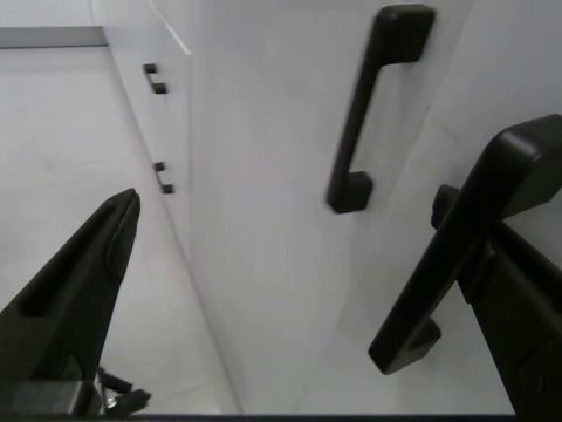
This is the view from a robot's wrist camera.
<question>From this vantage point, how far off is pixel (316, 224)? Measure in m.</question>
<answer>0.263 m.</answer>
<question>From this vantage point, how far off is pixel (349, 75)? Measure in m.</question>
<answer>0.198 m.</answer>
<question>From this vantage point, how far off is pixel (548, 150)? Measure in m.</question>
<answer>0.092 m.</answer>
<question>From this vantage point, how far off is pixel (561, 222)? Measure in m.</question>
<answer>0.117 m.</answer>
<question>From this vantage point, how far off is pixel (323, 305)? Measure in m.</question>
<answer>0.276 m.</answer>
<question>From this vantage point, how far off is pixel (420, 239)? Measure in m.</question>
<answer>0.174 m.</answer>
